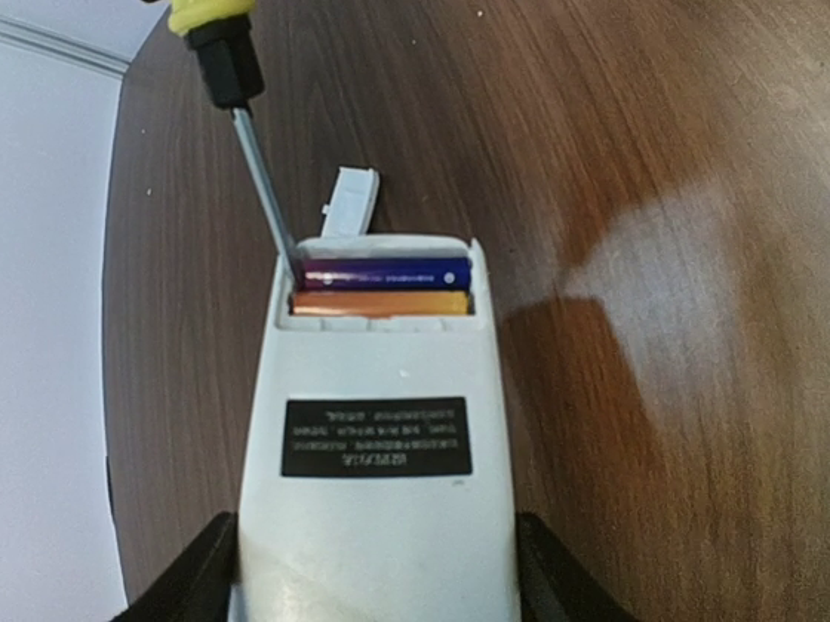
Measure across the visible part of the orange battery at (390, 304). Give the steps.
Real size ≈ 4.2 cm
Edge pixels: (292, 303), (467, 305)
Apparent size = sqrt((467 - 292)^2 + (305 - 303)^2) = 175 px
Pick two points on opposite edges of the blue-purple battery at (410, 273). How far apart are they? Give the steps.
Real size ≈ 4.2 cm
Edge pixels: (304, 273), (470, 273)
Apparent size = 470 - 304 = 166 px
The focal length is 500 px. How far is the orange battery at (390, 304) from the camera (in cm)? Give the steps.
Depth = focal length * real size / apparent size = 500 * 4.2 / 175 = 12.0 cm
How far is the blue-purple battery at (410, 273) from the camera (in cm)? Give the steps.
Depth = focal length * real size / apparent size = 500 * 4.2 / 166 = 12.7 cm
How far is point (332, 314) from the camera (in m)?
0.118
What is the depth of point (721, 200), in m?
0.138
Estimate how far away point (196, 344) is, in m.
0.363
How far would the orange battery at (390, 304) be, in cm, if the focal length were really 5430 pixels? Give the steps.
Depth = focal length * real size / apparent size = 5430 * 4.2 / 175 = 130.3 cm
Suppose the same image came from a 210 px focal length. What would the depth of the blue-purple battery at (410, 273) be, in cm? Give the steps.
Depth = focal length * real size / apparent size = 210 * 4.2 / 166 = 5.3 cm
